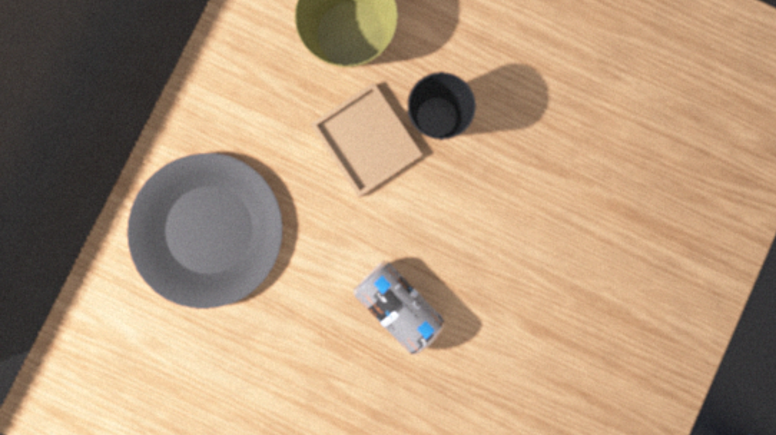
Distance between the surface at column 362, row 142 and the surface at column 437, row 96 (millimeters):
128
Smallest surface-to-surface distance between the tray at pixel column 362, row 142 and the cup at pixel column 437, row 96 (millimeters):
16
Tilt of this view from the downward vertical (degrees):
2
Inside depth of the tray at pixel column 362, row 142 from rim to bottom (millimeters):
12
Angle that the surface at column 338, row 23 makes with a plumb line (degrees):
90
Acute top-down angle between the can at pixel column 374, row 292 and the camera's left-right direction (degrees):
46
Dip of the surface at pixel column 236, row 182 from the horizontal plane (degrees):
23
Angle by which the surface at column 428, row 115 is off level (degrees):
0
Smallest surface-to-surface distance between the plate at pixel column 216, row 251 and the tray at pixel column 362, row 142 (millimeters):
97
